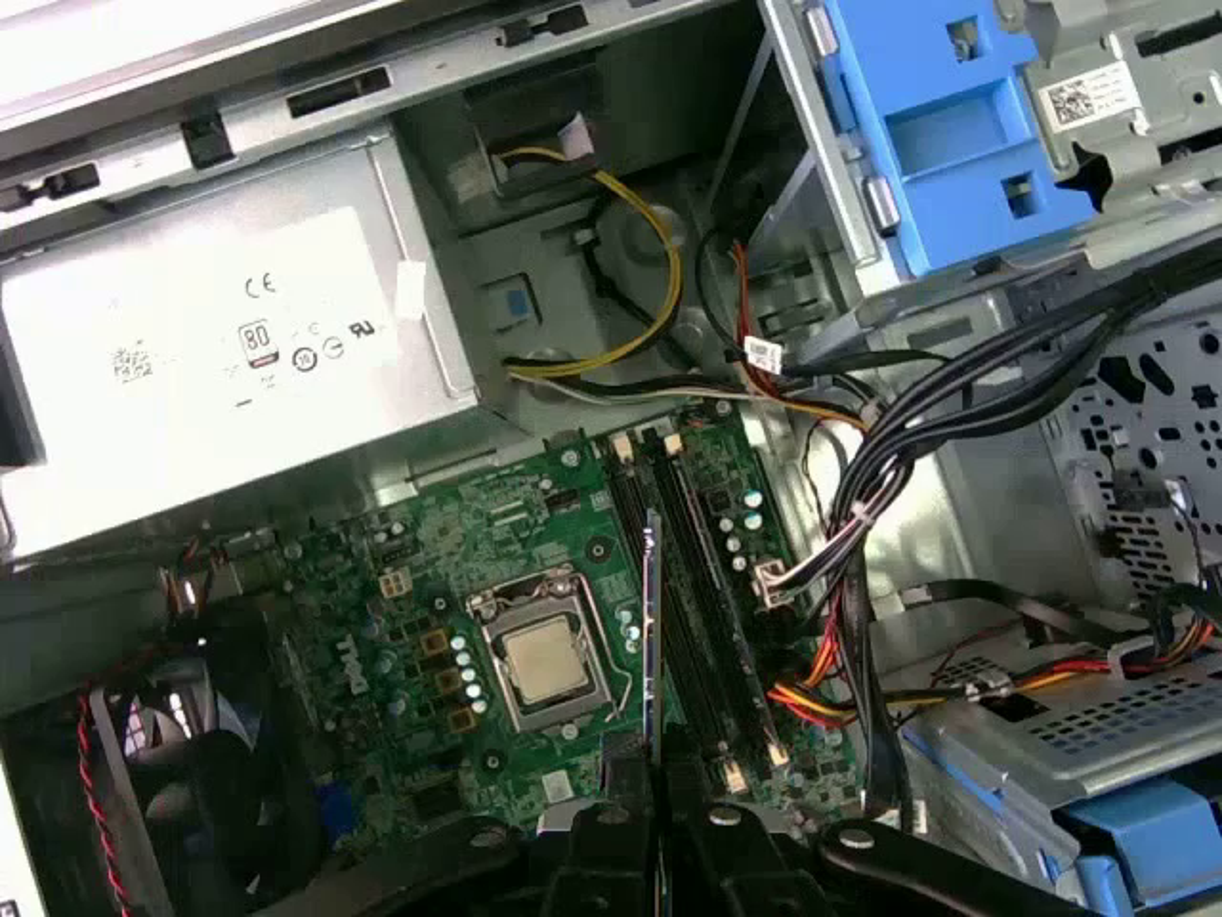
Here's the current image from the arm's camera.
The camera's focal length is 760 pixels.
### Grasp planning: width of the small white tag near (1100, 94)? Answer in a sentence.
The small white tag near (1100, 94) has a width of 0.013 metres.

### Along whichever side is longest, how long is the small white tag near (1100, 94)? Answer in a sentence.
Taking its longest dimension, the small white tag near (1100, 94) measures about 0.024 metres.

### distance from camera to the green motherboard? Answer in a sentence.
The distance between the camera and the green motherboard comes out to 0.337 metres.

